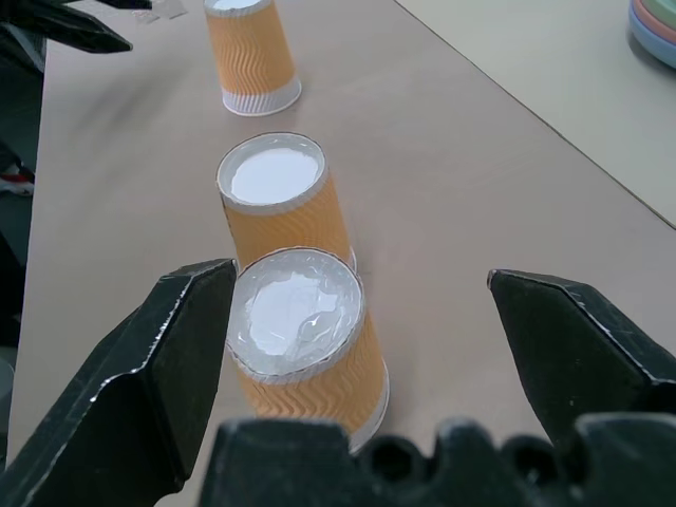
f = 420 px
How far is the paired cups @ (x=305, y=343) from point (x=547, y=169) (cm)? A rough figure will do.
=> I'd say 25 centimeters.
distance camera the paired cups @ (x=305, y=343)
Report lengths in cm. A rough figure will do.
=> About 14 centimeters.
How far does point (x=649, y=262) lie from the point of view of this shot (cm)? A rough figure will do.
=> About 25 centimeters.
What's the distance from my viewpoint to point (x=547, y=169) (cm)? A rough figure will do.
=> Somewhere near 30 centimeters.
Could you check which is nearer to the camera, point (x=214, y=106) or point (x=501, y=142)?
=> That's point (x=501, y=142).
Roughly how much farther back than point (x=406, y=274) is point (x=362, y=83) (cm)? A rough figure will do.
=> Point (x=362, y=83) is farther by 13 centimeters.
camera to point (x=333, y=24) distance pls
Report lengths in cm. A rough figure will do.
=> It's roughly 47 centimeters from the lens.
